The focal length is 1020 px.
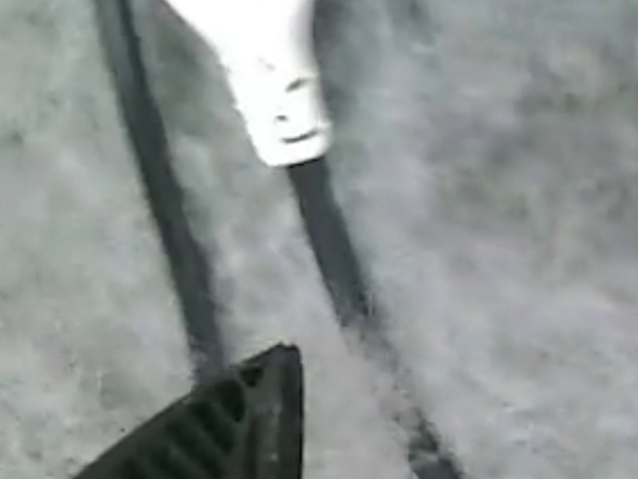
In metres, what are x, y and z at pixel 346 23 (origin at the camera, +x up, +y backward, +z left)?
(0.027, -0.130, -0.003)

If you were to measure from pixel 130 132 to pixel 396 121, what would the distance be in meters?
0.035

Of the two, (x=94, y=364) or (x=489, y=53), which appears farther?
(x=94, y=364)

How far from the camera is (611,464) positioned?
162 mm

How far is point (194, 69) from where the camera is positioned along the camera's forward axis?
135mm

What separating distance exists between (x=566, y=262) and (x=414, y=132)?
0.097ft

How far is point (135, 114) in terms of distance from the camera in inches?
5.32

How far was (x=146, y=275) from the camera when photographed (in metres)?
0.153

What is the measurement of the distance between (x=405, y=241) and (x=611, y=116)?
0.034m

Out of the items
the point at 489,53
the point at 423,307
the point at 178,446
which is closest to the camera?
the point at 178,446

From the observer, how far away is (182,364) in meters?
0.161

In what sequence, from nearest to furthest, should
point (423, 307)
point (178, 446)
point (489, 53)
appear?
point (178, 446)
point (489, 53)
point (423, 307)

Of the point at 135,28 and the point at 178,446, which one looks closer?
the point at 178,446

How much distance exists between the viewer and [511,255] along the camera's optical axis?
0.145 m

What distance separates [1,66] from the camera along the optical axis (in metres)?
0.138

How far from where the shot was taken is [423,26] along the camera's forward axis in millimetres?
129

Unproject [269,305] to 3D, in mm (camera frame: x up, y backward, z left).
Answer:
(-10, -153, 7)

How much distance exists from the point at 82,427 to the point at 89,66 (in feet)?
0.205

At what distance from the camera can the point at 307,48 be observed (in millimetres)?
126

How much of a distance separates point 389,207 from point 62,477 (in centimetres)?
7.5

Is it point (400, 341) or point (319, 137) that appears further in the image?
point (400, 341)

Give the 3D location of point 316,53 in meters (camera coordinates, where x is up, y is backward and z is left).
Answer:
(0.024, -0.132, 0.000)

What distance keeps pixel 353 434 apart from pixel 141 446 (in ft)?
0.208
